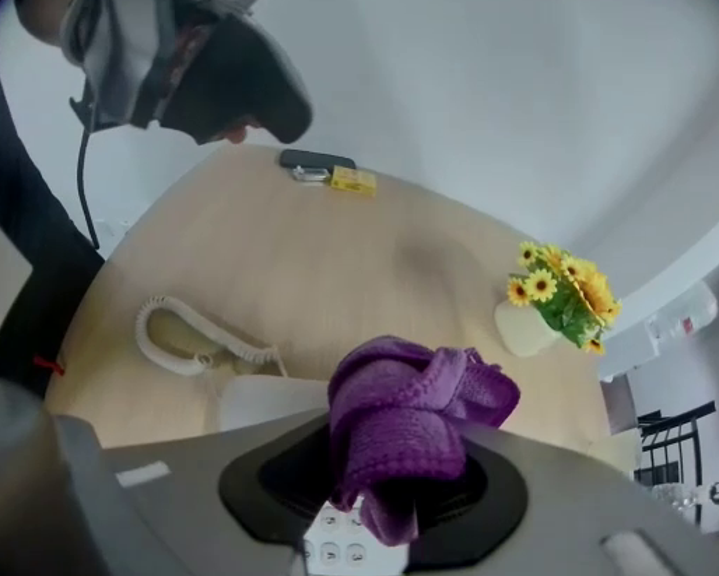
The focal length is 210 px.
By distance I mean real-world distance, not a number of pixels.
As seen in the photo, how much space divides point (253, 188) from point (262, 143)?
0.218 meters

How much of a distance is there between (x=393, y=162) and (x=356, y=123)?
0.132 m

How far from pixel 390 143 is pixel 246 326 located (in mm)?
498

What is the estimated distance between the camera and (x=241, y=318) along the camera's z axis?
219 mm

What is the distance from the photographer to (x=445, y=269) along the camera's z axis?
1.157 feet

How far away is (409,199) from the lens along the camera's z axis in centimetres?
46.7

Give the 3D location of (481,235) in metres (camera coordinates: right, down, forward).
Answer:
(0.300, -0.136, 0.472)

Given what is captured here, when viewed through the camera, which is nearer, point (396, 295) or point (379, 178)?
point (396, 295)

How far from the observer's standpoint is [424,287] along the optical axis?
1.029 ft

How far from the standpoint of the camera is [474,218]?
516mm

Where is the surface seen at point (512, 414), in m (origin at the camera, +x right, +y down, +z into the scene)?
(0.216, 0.176, 0.222)

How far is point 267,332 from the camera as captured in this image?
0.714 feet

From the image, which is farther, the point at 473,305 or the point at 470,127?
the point at 470,127

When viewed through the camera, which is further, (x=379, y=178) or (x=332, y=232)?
(x=379, y=178)

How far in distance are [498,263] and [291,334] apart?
0.450 metres

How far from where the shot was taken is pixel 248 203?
13.05 inches

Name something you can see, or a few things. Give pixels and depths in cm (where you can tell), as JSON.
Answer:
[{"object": "keypad", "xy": [343, 554]}, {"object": "cloth", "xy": [411, 418], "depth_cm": 6.3}]

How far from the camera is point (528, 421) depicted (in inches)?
8.65
